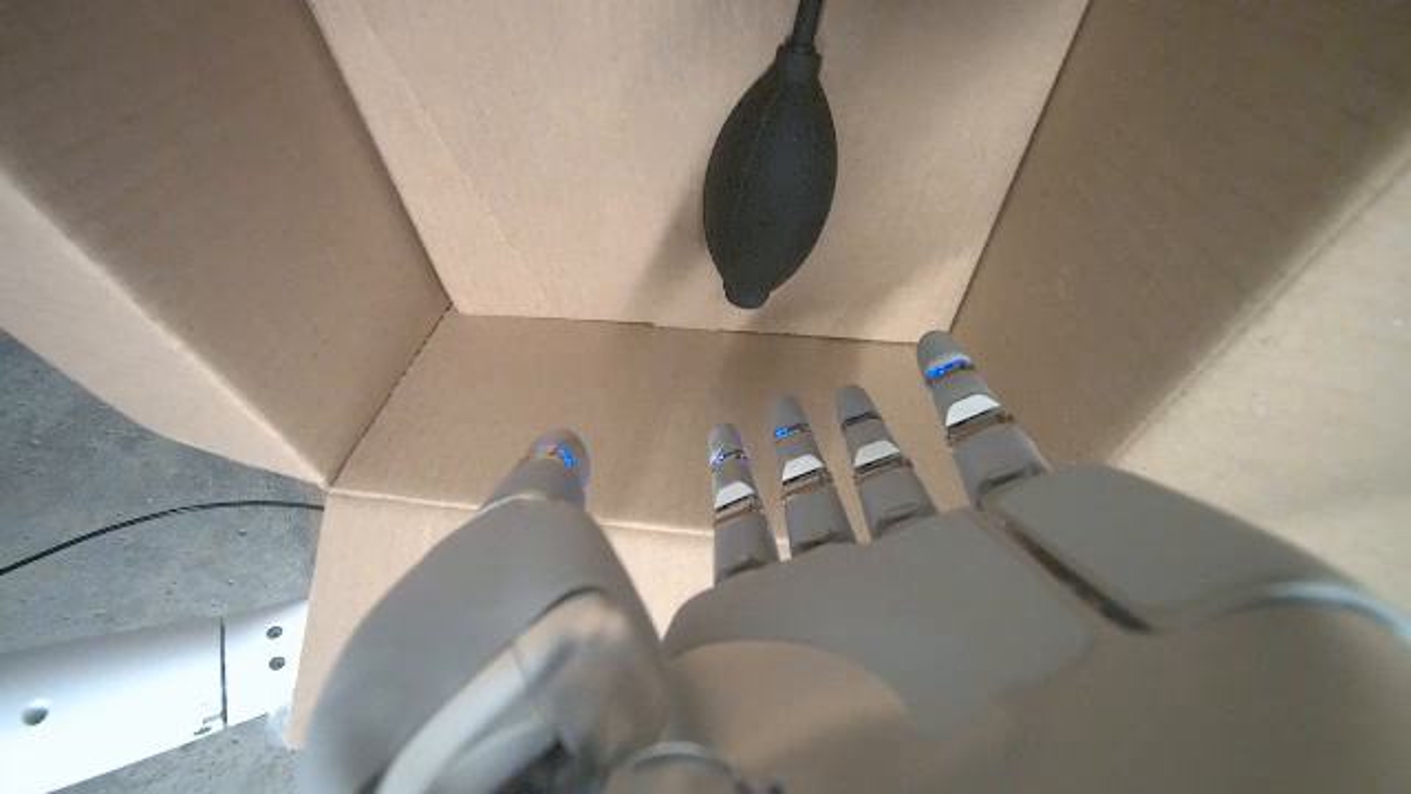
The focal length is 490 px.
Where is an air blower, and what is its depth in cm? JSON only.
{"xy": [770, 181], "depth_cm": 19.3}
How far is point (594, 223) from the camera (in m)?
0.255
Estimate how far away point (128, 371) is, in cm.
18.5
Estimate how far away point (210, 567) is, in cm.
65.5
